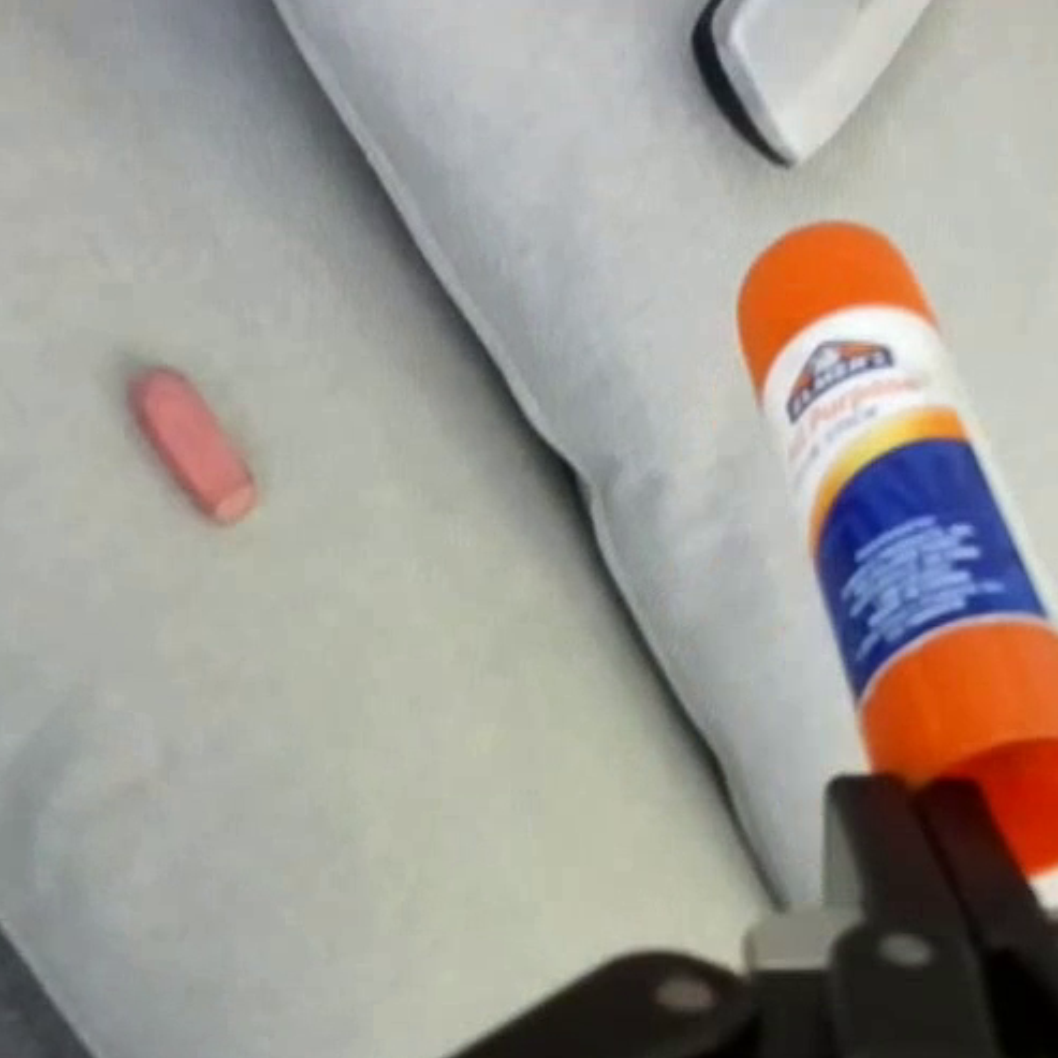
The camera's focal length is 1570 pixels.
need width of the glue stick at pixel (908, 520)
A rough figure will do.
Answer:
Around 24 millimetres across.
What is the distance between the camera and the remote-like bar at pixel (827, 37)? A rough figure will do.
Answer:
536 millimetres, roughly.
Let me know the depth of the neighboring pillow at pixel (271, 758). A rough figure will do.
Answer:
Somewhere near 622 millimetres.
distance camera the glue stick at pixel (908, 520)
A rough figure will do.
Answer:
The glue stick at pixel (908, 520) sits about 187 millimetres away.
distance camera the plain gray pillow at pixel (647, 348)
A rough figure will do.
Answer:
590 millimetres from the camera.
